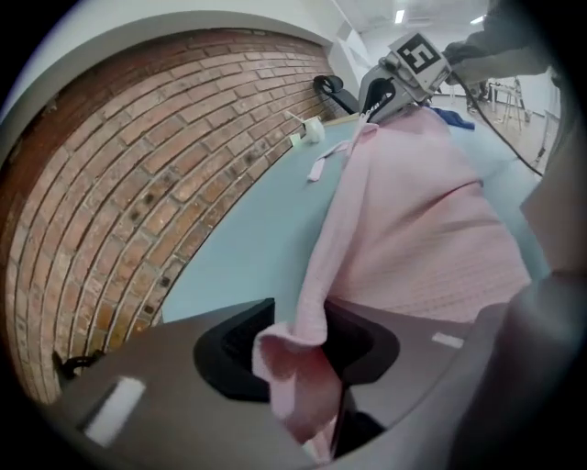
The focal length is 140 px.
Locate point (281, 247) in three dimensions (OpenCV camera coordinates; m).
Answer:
(-0.019, 0.023, 0.221)

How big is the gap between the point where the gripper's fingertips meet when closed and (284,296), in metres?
0.06

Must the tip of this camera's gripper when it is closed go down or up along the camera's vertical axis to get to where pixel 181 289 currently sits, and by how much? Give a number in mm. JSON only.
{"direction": "down", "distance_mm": 101}

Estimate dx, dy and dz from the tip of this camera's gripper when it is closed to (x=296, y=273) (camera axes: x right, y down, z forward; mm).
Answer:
(-3, -2, 65)

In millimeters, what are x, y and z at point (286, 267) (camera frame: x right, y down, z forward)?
(-9, 48, 189)

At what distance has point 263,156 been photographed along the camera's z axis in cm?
52.7

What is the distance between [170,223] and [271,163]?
1.459 ft

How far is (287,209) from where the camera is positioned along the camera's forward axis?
0.29 m

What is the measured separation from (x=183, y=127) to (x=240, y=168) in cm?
23.5

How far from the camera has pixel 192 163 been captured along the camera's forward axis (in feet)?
1.11

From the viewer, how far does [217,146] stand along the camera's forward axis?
38.4 centimetres

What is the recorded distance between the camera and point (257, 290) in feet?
0.62

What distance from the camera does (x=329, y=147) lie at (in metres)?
0.41

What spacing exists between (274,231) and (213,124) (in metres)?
0.44

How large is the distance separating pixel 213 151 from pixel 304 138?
1.562 feet

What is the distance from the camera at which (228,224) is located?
1.278 feet

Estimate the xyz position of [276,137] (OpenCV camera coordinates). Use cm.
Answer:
(-7.4, -43.8, 55.6)

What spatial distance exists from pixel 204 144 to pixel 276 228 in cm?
37.8

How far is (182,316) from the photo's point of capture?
23.4 cm

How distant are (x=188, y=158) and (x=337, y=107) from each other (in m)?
1.23

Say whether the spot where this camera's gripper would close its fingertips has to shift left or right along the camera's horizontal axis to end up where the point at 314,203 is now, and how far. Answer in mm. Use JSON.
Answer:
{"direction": "right", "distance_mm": 32}

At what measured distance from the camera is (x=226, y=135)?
0.40 m

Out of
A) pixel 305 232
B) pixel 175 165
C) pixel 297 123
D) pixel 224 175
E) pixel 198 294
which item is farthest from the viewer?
pixel 297 123

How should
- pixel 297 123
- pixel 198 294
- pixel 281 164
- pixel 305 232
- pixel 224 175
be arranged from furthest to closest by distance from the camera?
1. pixel 297 123
2. pixel 281 164
3. pixel 224 175
4. pixel 198 294
5. pixel 305 232

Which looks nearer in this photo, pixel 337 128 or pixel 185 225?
pixel 185 225

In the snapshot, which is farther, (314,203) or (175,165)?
(175,165)
